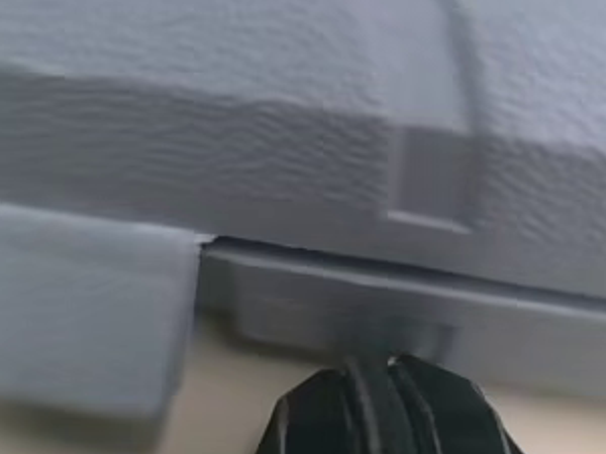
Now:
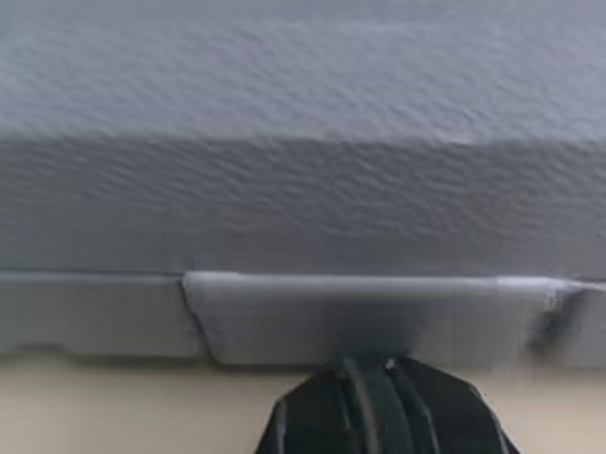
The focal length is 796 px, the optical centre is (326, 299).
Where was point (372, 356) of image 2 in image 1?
on the gripper
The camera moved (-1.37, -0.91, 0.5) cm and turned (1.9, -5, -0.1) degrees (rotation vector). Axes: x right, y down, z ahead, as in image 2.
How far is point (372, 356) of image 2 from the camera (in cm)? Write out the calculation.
Same point in image 1: it moves with the camera, so can't triangulate
Estimated depth ≈ 9.0 cm
